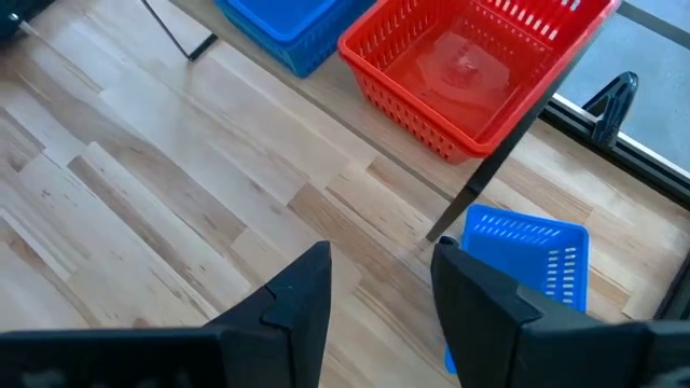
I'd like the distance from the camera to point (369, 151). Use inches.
roughly 16.7in
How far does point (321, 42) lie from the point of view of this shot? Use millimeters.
roughly 250mm
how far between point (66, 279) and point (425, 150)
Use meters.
roughly 0.420m
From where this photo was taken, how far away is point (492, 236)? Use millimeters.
roughly 379mm
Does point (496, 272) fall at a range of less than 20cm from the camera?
yes
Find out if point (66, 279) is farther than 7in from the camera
yes
